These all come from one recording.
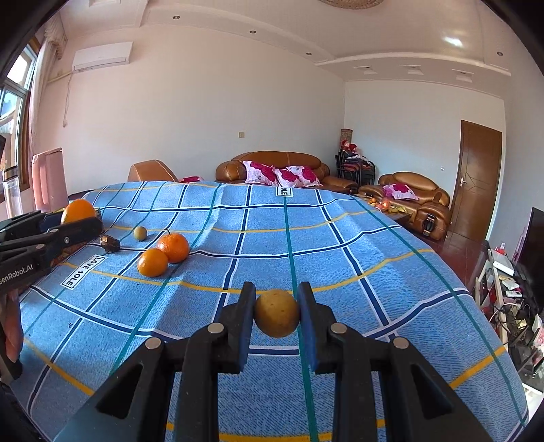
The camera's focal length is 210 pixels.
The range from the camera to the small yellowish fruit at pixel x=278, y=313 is 0.10 m.
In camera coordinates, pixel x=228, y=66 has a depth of 2.24 m.
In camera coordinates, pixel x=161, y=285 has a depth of 0.22 m.
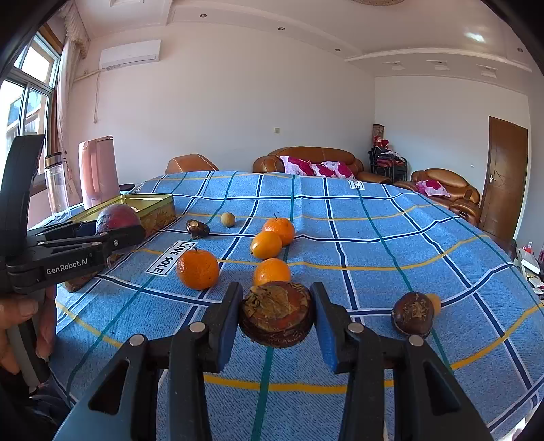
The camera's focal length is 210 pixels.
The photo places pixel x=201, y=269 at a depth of 0.20 m.
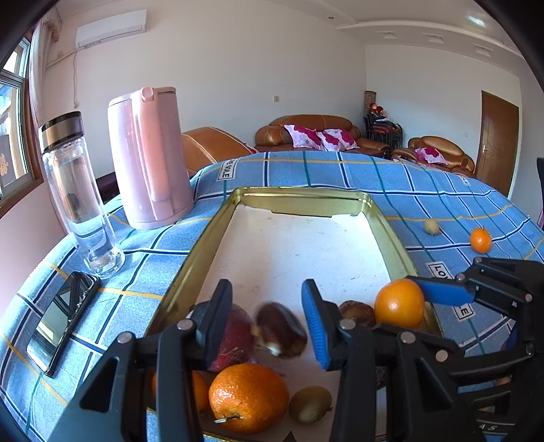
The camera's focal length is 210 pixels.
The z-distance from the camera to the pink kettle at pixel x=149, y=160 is 0.22 m.
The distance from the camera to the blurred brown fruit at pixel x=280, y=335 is 0.11 m.
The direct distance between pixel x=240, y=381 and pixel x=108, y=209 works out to 0.42 m.
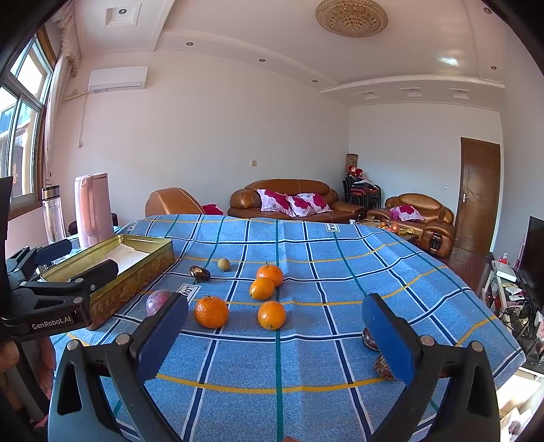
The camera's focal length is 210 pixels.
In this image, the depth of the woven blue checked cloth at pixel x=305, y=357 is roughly 0.21 m.
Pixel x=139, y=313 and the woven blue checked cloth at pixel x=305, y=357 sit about 0.25 m from each other.
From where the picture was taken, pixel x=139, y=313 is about 0.26 m away.
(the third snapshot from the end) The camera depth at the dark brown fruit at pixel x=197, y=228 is 0.31 m.
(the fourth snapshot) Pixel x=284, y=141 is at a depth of 3.31 m.
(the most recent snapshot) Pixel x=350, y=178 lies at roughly 3.95 m from the camera.
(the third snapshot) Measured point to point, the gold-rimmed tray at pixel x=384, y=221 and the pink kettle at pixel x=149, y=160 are 0.29 m apart.
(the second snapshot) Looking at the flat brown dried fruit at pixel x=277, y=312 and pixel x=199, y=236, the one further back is pixel x=199, y=236.
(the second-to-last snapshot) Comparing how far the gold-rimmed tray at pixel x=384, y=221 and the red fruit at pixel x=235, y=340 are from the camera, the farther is the gold-rimmed tray.
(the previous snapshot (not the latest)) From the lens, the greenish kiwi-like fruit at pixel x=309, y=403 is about 0.09 m away.
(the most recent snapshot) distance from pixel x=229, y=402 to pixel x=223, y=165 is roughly 2.96 m
